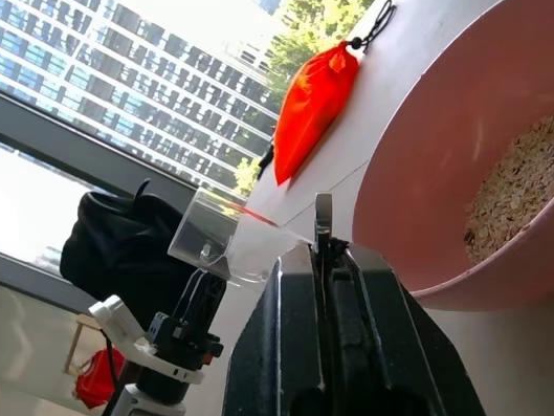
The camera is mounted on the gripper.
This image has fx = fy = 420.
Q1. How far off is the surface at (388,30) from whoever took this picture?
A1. Approx. 511 mm.

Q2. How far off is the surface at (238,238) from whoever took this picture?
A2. Approx. 343 mm.

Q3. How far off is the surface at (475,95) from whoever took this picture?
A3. Approx. 196 mm.

